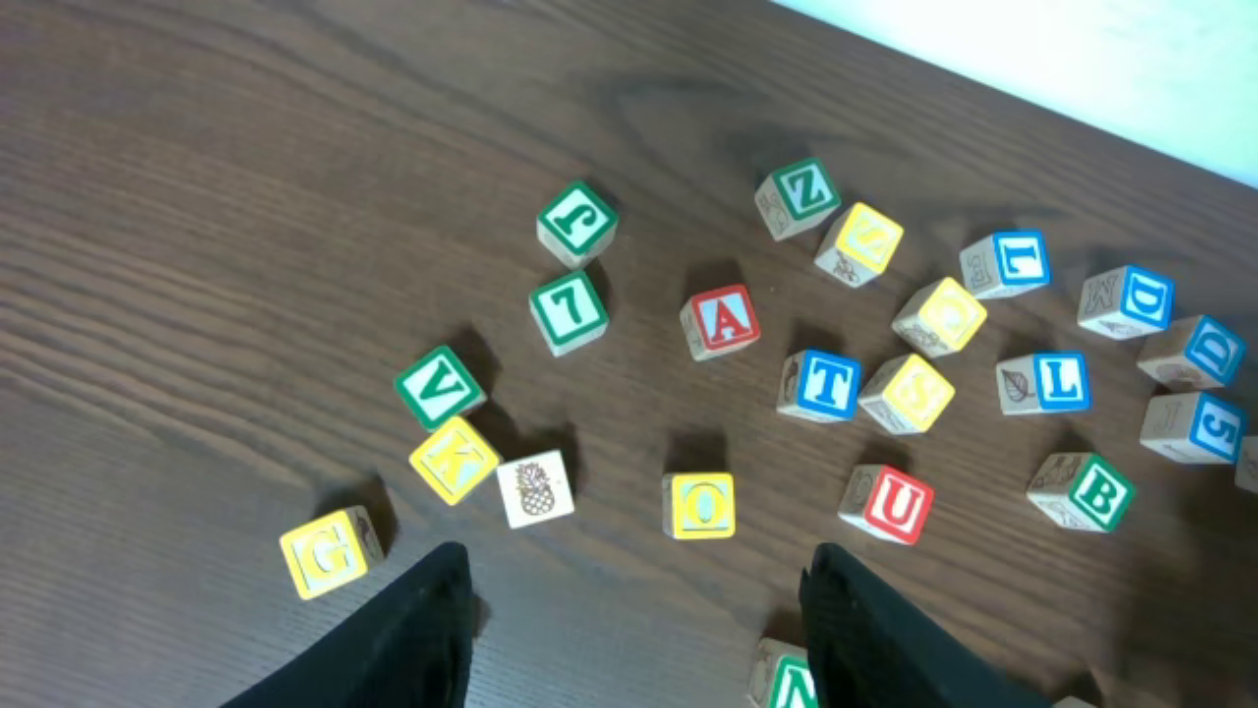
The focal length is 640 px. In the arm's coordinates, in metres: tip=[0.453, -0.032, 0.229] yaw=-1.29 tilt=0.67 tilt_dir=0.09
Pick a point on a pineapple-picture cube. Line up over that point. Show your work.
Pineapple-picture cube: at (531, 478)
Spot straight below the gripper: (565, 514)
Offset right in the image ~ -0.015 m
Offset up in the image ~ 0.016 m
Image right, in the arm's axes = (cos(yaw), sin(yaw)) = (cos(-1.29), sin(-1.29)) = (0.277, -0.961)
Image up, in the arm's axes = (-sin(yaw), cos(yaw)) = (0.961, 0.277)
Move = offset right * image right + offset up * image up = -0.015 * (0.277, -0.961) + 0.016 * (0.961, 0.277) = (0.011, 0.019) m
Target = tip + move = (0.453, -0.032) + (0.011, 0.019) = (0.464, -0.013) m
Length of the move = sqrt(0.011**2 + 0.019**2) = 0.022 m
Already lined up (within 0.02 m)? 0.022 >= 0.02, so no
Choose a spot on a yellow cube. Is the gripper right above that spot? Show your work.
Yellow cube: at (457, 459)
Spot straight below the gripper: (565, 514)
Offset right in the image ~ -0.049 m
Offset up in the image ~ 0.024 m
Image right, in the arm's axes = (cos(yaw), sin(yaw)) = (cos(-1.29), sin(-1.29)) = (0.277, -0.961)
Image up, in the arm's axes = (-sin(yaw), cos(yaw)) = (0.961, 0.277)
Move = offset right * image right + offset up * image up = -0.049 * (0.277, -0.961) + 0.024 * (0.961, 0.277) = (0.009, 0.054) m
Target = tip + move = (0.453, -0.032) + (0.009, 0.054) = (0.462, 0.022) m
Length of the move = sqrt(0.009**2 + 0.054**2) = 0.055 m
Lined up (within 0.02 m)? 0.055 >= 0.02, so no
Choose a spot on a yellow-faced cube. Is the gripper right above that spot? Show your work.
Yellow-faced cube: at (940, 317)
Spot straight below the gripper: (565, 514)
Offset right in the image ~ 0.192 m
Offset up in the image ~ 0.101 m
Image right, in the arm's axes = (cos(yaw), sin(yaw)) = (cos(-1.29), sin(-1.29)) = (0.277, -0.961)
Image up, in the arm's axes = (-sin(yaw), cos(yaw)) = (0.961, 0.277)
Move = offset right * image right + offset up * image up = 0.192 * (0.277, -0.961) + 0.101 * (0.961, 0.277) = (0.150, -0.157) m
Target = tip + move = (0.453, -0.032) + (0.150, -0.157) = (0.603, -0.189) m
Length of the move = sqrt(0.150**2 + (-0.157)**2) = 0.217 m
Lined up (within 0.02 m)? 0.217 >= 0.02, so no
